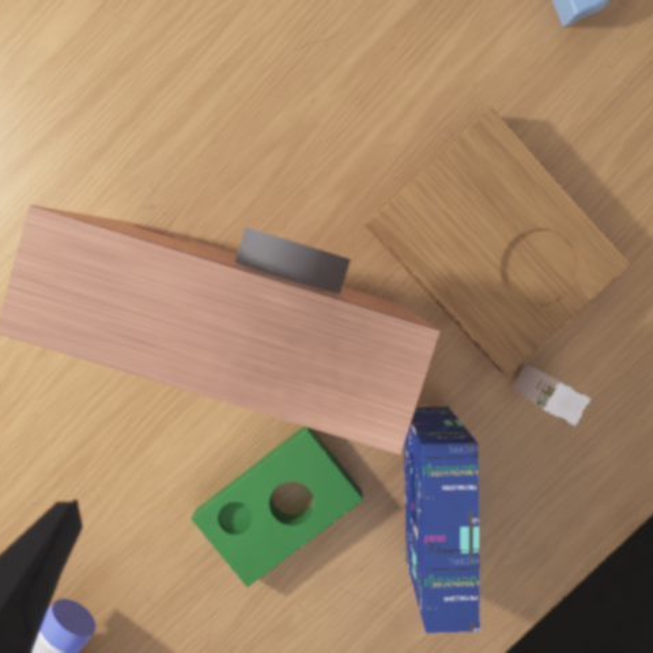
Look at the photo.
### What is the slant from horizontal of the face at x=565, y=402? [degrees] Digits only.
0

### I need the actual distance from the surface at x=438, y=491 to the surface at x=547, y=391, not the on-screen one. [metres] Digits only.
0.09

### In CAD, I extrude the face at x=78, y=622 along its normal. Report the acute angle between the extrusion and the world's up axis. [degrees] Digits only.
90

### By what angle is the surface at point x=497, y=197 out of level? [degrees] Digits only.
0

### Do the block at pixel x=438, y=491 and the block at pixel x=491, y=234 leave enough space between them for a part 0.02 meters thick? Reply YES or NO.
YES

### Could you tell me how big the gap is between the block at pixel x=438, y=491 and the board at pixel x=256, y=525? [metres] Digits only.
0.03

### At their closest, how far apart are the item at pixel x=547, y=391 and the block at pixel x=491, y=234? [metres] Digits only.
0.01

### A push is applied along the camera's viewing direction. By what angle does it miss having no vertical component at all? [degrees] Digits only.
85

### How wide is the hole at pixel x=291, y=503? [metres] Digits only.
0.03

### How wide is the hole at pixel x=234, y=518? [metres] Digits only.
0.02

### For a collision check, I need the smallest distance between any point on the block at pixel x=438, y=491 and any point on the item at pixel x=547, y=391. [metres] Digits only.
0.04

